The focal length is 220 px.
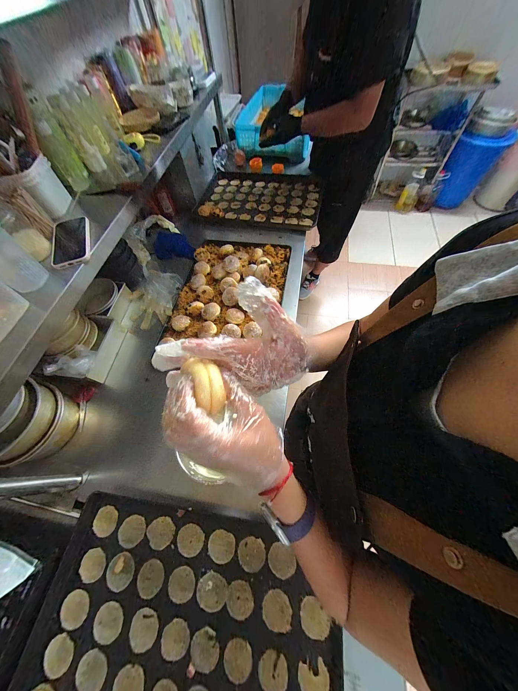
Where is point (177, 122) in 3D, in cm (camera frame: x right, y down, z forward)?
(-34.9, -95.4, 93.4)

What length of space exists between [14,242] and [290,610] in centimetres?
93.7

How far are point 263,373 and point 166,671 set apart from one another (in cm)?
64.4

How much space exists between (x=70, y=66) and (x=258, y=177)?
78.4cm

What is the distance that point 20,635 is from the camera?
1.416 ft

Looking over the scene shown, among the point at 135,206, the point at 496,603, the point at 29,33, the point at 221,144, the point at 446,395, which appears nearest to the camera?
the point at 496,603

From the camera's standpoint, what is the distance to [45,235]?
53.4 cm

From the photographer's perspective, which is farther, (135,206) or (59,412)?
(135,206)

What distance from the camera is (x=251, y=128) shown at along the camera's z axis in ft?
4.017

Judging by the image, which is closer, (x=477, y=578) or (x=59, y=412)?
(x=477, y=578)

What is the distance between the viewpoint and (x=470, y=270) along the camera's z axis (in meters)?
0.186

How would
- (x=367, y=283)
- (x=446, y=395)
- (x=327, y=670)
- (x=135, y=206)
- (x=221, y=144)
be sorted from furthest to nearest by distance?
(x=367, y=283)
(x=221, y=144)
(x=135, y=206)
(x=327, y=670)
(x=446, y=395)

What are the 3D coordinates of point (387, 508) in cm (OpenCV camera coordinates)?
(10.6, 13.5, 18.2)

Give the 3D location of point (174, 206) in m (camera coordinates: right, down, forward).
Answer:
(-0.400, -0.655, 1.033)

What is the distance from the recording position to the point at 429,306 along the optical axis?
8.41 inches

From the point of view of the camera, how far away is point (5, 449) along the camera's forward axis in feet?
1.749

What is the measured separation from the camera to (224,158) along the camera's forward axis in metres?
1.258

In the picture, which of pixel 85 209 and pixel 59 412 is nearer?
pixel 59 412

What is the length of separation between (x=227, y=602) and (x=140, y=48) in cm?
187.1

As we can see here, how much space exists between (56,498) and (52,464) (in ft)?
0.396

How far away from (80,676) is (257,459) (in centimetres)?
66.3

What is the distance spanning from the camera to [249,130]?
4.009ft

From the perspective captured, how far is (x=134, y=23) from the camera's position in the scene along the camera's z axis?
95.3 centimetres
